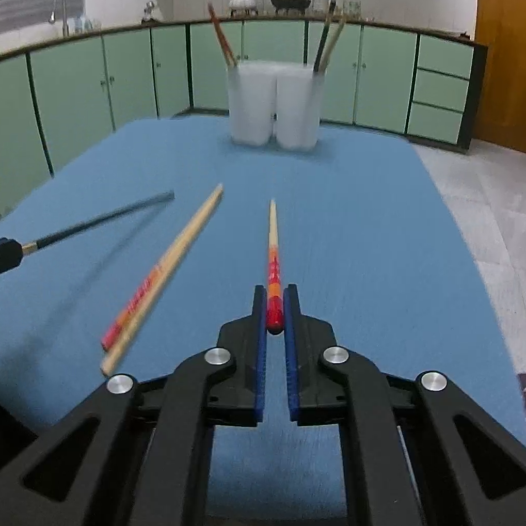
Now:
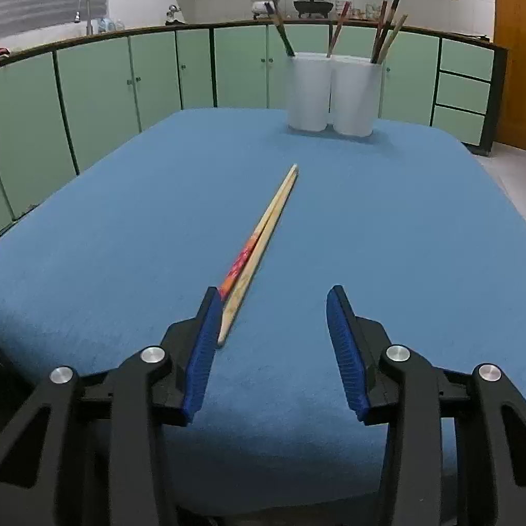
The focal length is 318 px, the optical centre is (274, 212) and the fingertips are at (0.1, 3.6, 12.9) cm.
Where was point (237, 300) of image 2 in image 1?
[129, 336]
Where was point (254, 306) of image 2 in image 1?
[148, 339]
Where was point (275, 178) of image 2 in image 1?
[200, 201]
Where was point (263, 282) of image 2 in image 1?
[162, 313]
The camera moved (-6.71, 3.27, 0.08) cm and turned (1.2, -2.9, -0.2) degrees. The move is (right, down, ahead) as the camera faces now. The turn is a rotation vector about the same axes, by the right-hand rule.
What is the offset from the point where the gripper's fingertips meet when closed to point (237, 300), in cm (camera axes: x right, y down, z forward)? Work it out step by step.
Same point in image 1: (129, 336)
Lens distortion: too large to triangulate
Depth ~ 19.9 cm
Right of the camera ~ -2.4 cm
Down from the camera ~ 5.7 cm
Offset = (right, down, depth) - fingertips = (-2.4, 5.7, 19.9) - (0.1, 3.6, 12.9) = (-2.5, 2.1, 7.0) cm
Between the fingers? no
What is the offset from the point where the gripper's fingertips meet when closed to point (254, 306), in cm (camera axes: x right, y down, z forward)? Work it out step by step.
Same point in image 1: (148, 339)
Lens distortion: too large to triangulate
Depth ~ 20.0 cm
Right of the camera ~ -1.3 cm
Down from the camera ~ 6.1 cm
Offset = (right, down, depth) - fingertips = (-1.3, 6.1, 20.0) - (0.1, 3.6, 12.9) = (-1.4, 2.5, 7.1) cm
Between the fingers? no
